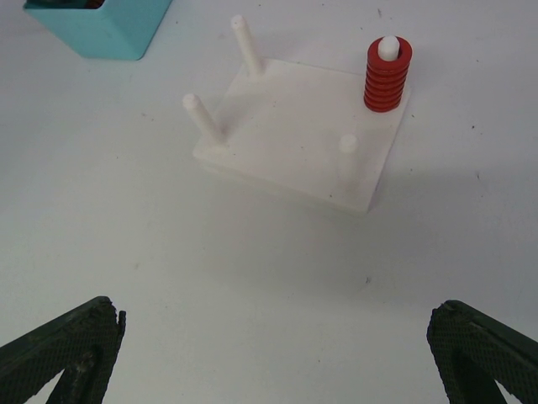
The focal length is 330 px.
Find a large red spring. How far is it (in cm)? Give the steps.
Pixel: (385, 76)
Edge pixels: (366, 73), (406, 76)
Apparent size = sqrt((406 - 366)^2 + (76 - 73)^2) = 40 px
True size ≈ 2.9 cm
Distance from the camera = focal length * true size / apparent size = 330 * 2.9 / 40 = 23.9 cm
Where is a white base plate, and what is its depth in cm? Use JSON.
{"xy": [282, 121], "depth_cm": 29.9}
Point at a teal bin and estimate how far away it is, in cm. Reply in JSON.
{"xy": [118, 29], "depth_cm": 34.5}
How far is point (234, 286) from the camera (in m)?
0.259
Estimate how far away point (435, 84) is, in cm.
28.7
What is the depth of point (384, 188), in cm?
26.2
